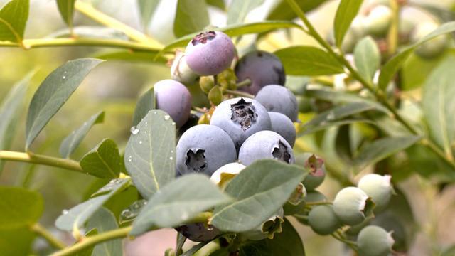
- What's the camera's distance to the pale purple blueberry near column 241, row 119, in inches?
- 10.0in
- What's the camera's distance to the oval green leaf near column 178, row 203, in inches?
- 8.3in
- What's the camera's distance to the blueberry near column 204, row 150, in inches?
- 9.7in
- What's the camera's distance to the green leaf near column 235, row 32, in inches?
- 11.7in
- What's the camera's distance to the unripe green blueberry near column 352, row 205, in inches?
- 10.5in
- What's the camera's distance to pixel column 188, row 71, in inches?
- 11.3in
